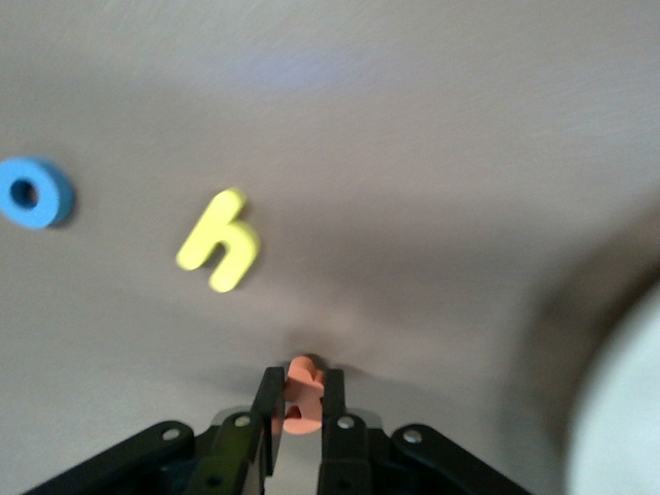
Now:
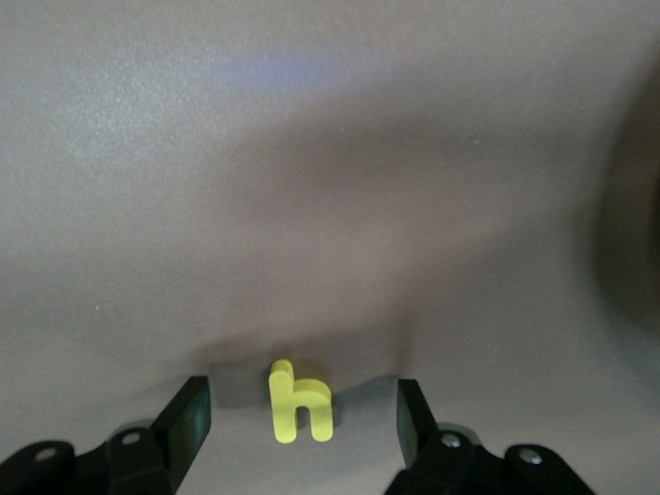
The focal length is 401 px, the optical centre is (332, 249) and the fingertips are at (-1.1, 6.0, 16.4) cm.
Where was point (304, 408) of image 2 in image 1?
[223, 250]
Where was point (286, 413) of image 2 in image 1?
[206, 237]
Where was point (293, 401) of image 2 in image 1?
[221, 232]
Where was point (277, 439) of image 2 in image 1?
[177, 258]
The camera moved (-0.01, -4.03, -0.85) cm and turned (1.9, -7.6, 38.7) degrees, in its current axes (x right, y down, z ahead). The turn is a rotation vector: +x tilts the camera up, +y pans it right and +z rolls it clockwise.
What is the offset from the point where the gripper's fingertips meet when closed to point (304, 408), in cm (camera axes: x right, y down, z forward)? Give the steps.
In image 1: (223, 250)
Lens distortion: small
Corrected for the turn = (223, 250) rotated by (-1.9, 7.6, -38.7) degrees = (302, 312)
Disparity in y = 312 - 408 = -96 px
Pixels from centre = 312 - 249 = 63 px
Depth = (focal length * move down - pixels from centre * move ahead) / disparity = (401 * (-4.03) - 63 * (-0.85)) / (-96) = (-1616.03 - (-53.55)) / (-96) = -1562.48 / (-96) = 16.3 cm
Right of the camera = (x - centre x) * depth / focal length = (304 - 332) * 16.3 / 401 = -1.1 cm
Down from the camera = (y - centre y) * depth / focal length = (408 - 249) * 16.3 / 401 = 6.5 cm
Offset = (right, down, depth) - fingertips = (-1.1, 6.5, 16.3) - (-1.1, 6.0, 16.4) = (0.0, 0.5, -0.1) cm
Would closing now pinch that exact spot? yes
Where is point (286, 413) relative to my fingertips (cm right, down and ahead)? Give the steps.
In image 1: (206, 237)
Lens distortion: small
Corrected for the turn = (206, 237) rotated by (-1.9, 7.6, -38.7) degrees = (282, 312)
Disparity in y = 312 - 413 = -101 px
Pixels from centre = 312 - 249 = 63 px
Depth = (focal length * move down - pixels from centre * move ahead) / disparity = (401 * (-4.03) - 63 * (-0.85)) / (-101) = (-1616.03 - (-53.55)) / (-101) = -1562.48 / (-101) = 15.5 cm
Right of the camera = (x - centre x) * depth / focal length = (286 - 332) * 15.5 / 401 = -1.8 cm
Down from the camera = (y - centre y) * depth / focal length = (413 - 249) * 15.5 / 401 = 6.3 cm
Offset = (right, down, depth) - fingertips = (-1.8, 6.3, 15.5) - (-1.1, 6.0, 16.4) = (-0.7, 0.3, -0.9) cm
Would closing now pinch that exact spot? yes
